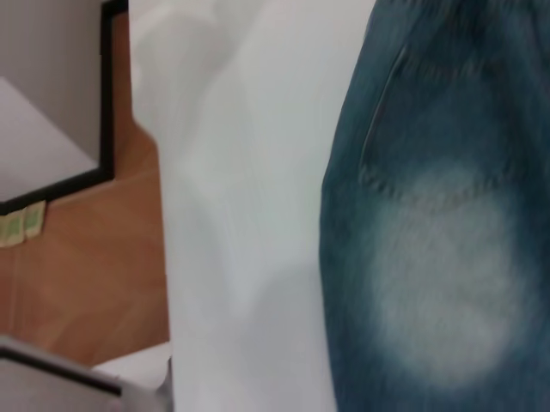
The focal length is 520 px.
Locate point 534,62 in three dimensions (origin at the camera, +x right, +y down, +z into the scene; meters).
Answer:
(0.178, -0.102, 0.369)

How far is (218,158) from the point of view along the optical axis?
46.2 centimetres

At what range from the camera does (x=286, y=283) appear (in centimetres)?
38.3

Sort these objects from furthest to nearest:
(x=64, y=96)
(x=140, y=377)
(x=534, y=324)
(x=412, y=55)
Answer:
(x=64, y=96) > (x=140, y=377) > (x=412, y=55) > (x=534, y=324)

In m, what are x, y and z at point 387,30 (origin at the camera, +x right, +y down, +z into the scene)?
(0.089, -0.149, 0.441)

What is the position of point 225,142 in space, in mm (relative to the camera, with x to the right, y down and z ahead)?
(-50, -59, 469)

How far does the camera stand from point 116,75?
1.738 m

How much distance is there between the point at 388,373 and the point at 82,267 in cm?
122.8

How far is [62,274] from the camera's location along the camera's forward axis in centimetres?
141.5

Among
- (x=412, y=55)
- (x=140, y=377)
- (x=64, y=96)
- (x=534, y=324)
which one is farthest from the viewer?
(x=64, y=96)

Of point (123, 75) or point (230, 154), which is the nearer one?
point (230, 154)

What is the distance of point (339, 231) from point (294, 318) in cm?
7.2

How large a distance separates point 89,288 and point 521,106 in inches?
48.51

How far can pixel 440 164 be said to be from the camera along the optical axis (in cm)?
38.0

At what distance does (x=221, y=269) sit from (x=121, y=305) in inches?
38.73

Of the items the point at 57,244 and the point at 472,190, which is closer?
the point at 472,190

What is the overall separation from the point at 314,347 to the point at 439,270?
0.323 ft

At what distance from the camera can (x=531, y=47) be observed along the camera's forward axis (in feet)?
1.228

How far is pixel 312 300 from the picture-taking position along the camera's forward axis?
371 mm

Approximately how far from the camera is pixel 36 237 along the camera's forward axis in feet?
4.937

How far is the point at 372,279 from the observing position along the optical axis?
1.194 ft

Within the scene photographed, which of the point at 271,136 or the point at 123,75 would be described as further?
the point at 123,75

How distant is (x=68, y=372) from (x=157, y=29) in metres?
0.435
